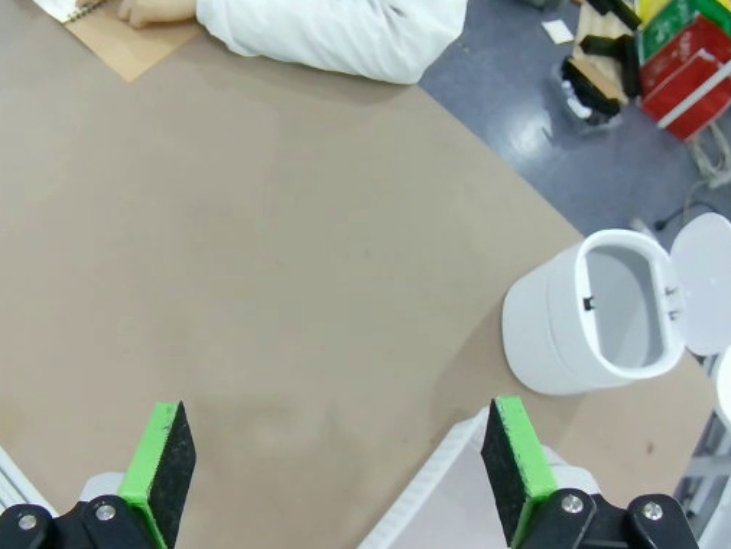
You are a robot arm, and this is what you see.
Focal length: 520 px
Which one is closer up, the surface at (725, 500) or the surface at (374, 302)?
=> surface at (374, 302)
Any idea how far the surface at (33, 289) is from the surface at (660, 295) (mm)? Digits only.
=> 598
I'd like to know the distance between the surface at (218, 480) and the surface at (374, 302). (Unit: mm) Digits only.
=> 221
